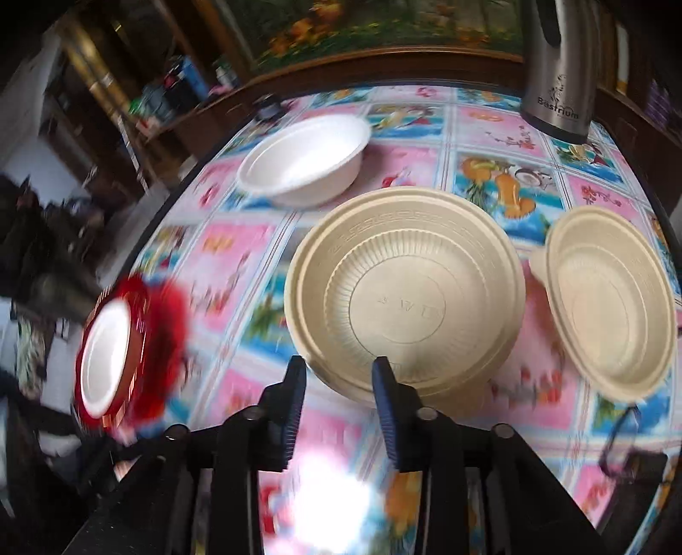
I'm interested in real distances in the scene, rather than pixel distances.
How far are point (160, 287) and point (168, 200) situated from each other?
0.789ft

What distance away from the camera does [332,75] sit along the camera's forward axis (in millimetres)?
894

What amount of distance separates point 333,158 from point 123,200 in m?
4.05

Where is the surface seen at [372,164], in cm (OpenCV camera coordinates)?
(4.1, -15.1, 27.5)

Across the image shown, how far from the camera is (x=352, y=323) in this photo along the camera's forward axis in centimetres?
15.7

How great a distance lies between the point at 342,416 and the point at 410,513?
0.08 m

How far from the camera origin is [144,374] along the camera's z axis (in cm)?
18.7

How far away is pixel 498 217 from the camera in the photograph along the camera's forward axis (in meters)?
0.20

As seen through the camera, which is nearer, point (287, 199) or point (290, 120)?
point (287, 199)

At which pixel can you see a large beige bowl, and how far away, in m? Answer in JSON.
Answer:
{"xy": [405, 299], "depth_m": 0.157}

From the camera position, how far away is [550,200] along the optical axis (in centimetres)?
18.8

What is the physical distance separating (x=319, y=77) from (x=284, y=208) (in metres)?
1.13

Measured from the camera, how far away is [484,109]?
28.8 centimetres

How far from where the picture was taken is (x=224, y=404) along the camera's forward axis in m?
0.19

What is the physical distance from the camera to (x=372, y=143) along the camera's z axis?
11.77 inches

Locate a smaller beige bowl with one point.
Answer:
(609,303)

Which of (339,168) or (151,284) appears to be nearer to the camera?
(339,168)

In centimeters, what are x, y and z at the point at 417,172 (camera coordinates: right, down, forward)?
(8.6, -13.1, 24.9)

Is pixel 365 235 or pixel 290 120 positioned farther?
pixel 290 120
